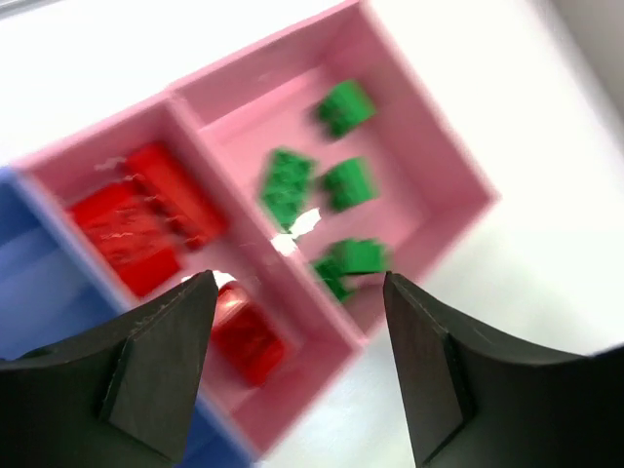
Pixel (523, 242) appears at a camera distance of 14.7 inches.
From the viewpoint of this photo, the small pink bin at (97, 132) is 6.6 inches away.
Seen from the camera, pixel (32, 240) lies at a depth of 8.3 inches.
The red brick at (244, 336) sits 8.9 inches from the camera.
Of pixel (565, 136) and pixel (29, 415), the shallower in depth is pixel (29, 415).
In this image, the depth of pixel (184, 384) is roughly 4.6 inches.
Relative to the camera, pixel (524, 30) sits at a depth of 17.4 inches.
Seen from the camera, pixel (142, 138) lies at a depth of 8.0 inches.
